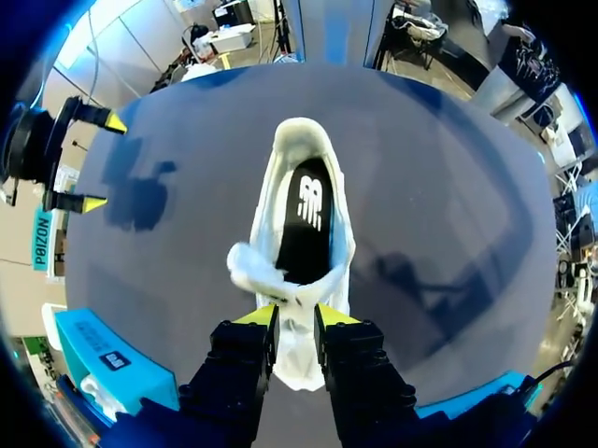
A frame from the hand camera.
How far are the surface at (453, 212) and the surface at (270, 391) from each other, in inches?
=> 15.3 in
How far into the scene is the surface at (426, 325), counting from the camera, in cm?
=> 21.3 cm
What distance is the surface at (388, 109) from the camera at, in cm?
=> 27.1 cm
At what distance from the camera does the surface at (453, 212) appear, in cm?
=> 23.4 cm
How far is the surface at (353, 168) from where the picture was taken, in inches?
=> 10.2 in
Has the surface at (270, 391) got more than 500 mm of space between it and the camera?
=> nope
